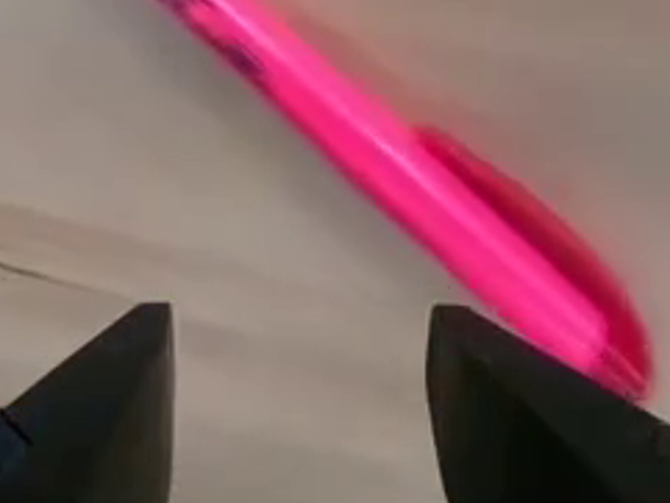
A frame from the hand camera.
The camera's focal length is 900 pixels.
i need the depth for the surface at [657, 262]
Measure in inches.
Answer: 5.5 inches
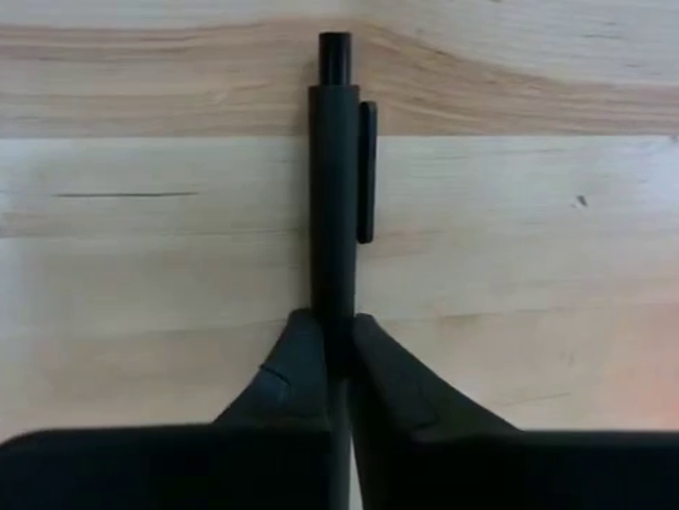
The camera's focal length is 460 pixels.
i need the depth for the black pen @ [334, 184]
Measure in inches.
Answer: 3.4 inches
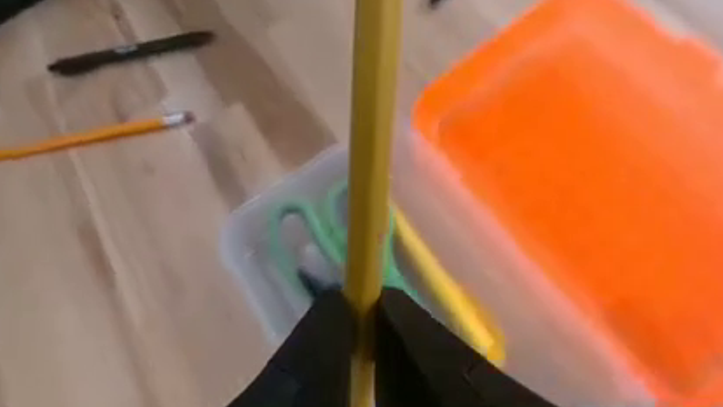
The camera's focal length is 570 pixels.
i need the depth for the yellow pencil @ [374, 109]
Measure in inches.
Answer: 3.6 inches
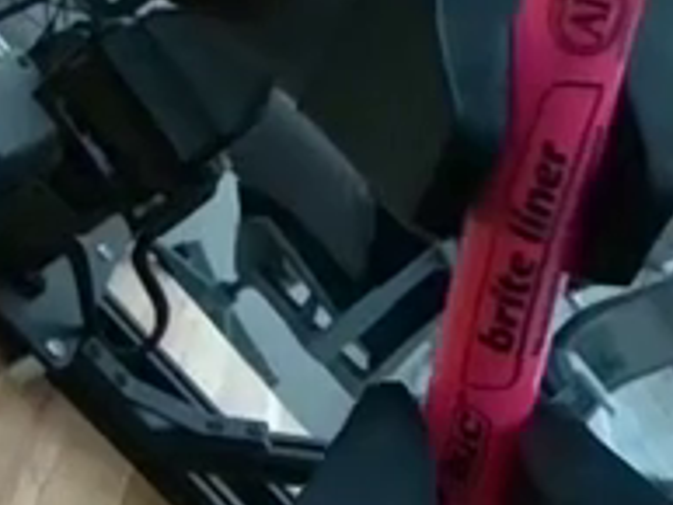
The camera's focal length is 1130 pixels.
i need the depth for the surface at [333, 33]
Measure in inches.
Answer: 5.0 inches
